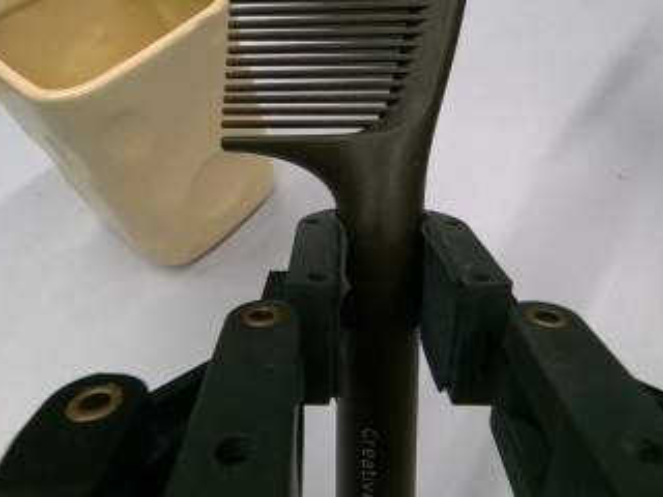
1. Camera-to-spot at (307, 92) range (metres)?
I'd say 0.091 m.
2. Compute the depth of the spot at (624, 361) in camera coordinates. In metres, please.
It's about 0.192 m away.
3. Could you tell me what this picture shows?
A dark gripper holds a dark comb by the handle above a white surface, with a cream-coloured container standing nearby.
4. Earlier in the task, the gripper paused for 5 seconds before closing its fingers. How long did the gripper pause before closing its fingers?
5 seconds
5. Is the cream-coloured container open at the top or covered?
It is open at the top, with no lid on it.
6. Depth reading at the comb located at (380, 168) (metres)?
I'd say 0.091 m.
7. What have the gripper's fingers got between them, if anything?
The gripper is holding a dark comb by its handle.
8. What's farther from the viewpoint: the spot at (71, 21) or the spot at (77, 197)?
It would be the spot at (77, 197).
